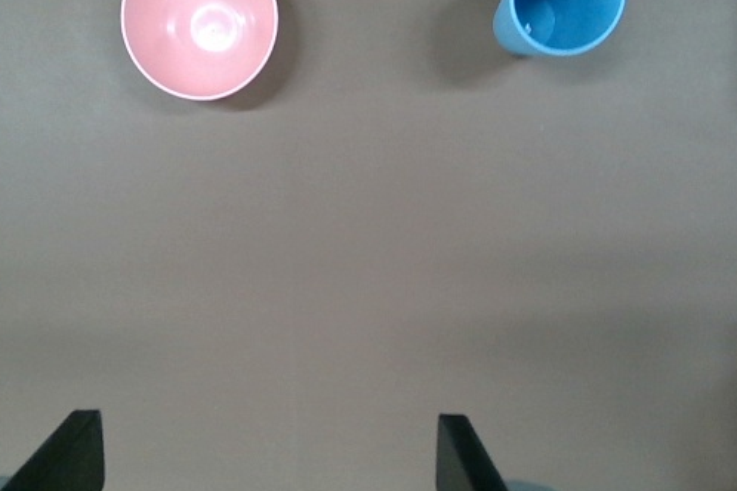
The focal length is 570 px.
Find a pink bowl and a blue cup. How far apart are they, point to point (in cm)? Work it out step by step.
Pink bowl: at (199, 2), depth ≈ 52.1 cm
Blue cup: at (561, 8), depth ≈ 49.5 cm
Gap across the image ≈ 32.0 cm
Depth gap = 52.1 − 49.5 = 2.6 cm
Distance = √(gap across the image² + depth gap²) = √(32.0² + 2.6²) = 32.1 cm
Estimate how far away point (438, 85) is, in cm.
53.0
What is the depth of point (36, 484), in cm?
11.5
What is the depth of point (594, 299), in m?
0.549
